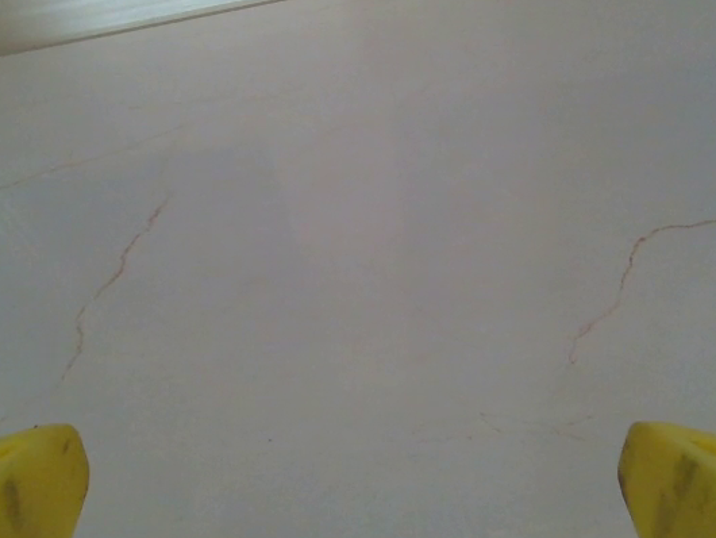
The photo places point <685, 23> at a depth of 11.9 inches.
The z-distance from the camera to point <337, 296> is 8.0 inches.
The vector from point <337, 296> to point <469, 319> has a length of 2.0 inches.
